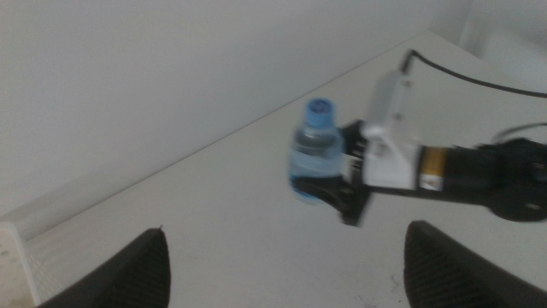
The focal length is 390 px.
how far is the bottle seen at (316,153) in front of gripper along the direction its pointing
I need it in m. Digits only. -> 0.285
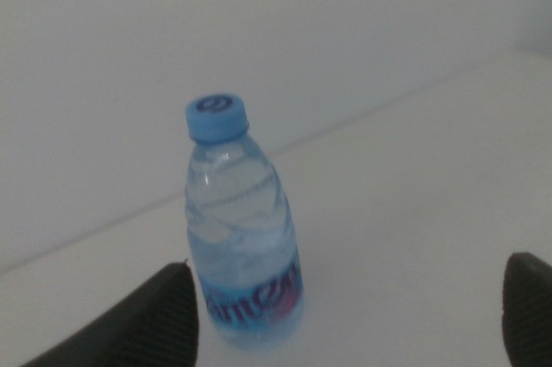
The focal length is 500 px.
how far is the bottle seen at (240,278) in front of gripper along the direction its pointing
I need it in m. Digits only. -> 0.159
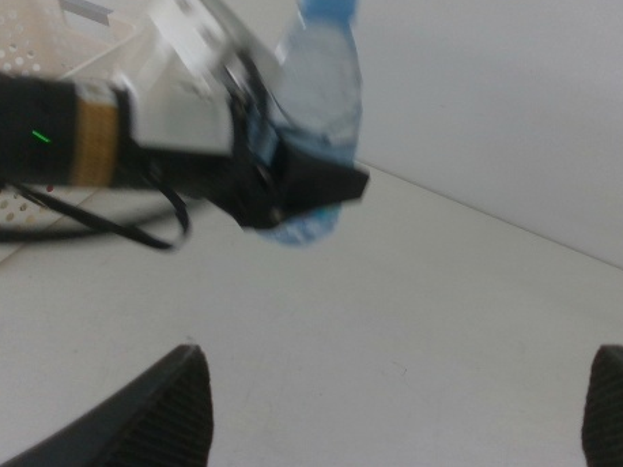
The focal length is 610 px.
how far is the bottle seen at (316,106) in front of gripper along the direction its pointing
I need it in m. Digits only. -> 0.320
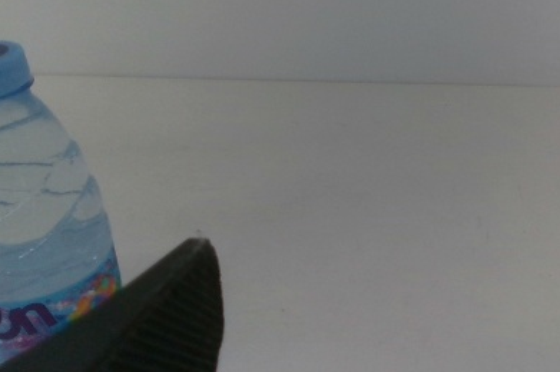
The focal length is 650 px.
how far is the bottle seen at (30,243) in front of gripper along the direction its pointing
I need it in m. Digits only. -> 0.136
